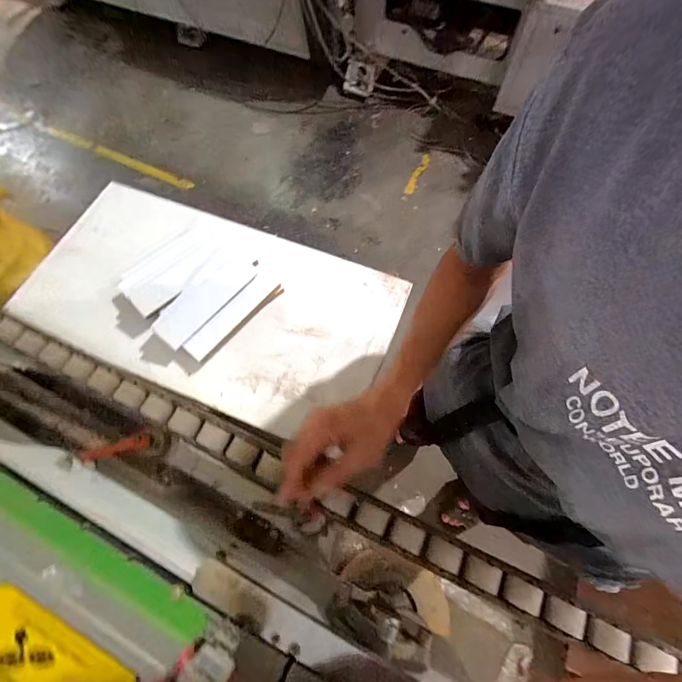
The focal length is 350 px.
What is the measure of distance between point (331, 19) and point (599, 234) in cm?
218.9

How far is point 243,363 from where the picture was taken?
0.600 m

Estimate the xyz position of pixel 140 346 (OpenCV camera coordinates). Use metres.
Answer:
(-0.352, 0.010, 0.615)

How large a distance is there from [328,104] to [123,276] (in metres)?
1.889

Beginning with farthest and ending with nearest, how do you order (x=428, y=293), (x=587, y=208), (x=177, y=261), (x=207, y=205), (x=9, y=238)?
(x=207, y=205)
(x=9, y=238)
(x=177, y=261)
(x=428, y=293)
(x=587, y=208)

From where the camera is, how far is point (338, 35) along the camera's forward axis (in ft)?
6.052

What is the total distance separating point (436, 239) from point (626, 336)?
1.566 m

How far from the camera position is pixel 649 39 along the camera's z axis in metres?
0.157

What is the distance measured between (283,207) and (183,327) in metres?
1.251

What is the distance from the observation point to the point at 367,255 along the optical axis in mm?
1637

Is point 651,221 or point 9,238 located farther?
point 9,238

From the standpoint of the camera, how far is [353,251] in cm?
163.7

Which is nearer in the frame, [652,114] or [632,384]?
[652,114]

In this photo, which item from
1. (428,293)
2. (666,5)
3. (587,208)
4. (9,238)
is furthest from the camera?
(9,238)

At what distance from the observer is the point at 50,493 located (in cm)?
40.3

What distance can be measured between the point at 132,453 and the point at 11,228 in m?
1.393

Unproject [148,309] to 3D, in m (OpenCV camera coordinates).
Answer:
(-0.325, -0.053, 0.591)

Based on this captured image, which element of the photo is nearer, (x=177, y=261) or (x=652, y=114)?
(x=652, y=114)

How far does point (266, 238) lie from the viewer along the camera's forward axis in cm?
69.2

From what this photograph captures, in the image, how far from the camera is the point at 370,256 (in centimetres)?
163.9

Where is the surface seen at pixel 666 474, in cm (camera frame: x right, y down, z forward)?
(19.1, 7.8, 20.5)

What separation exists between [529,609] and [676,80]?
16.73 inches

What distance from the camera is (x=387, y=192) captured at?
6.013 ft
